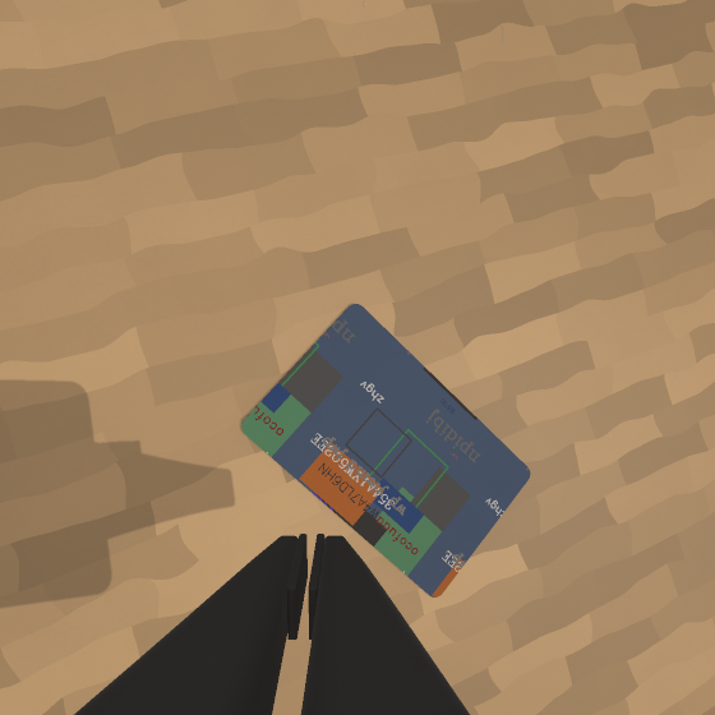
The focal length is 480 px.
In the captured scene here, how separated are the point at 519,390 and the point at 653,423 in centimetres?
5.7

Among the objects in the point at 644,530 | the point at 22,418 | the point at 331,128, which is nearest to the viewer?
the point at 22,418

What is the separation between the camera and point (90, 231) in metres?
0.136

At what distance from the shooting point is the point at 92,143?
0.137 metres

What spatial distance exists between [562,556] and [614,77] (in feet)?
0.584

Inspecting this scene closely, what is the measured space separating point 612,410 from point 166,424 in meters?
0.153

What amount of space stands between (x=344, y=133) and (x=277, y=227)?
39 millimetres

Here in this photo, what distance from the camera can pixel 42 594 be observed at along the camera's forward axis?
0.427 ft

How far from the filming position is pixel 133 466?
0.448 feet

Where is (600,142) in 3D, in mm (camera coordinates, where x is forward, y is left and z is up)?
(178, -91, 80)

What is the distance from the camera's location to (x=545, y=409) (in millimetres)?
168

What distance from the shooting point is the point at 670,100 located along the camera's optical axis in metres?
0.187

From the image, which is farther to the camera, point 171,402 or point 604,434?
point 604,434

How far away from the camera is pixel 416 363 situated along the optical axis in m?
0.157

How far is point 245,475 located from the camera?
0.471 ft

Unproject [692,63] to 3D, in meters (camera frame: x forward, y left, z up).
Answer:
(0.190, -0.133, 0.117)

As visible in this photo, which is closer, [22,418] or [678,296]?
[22,418]
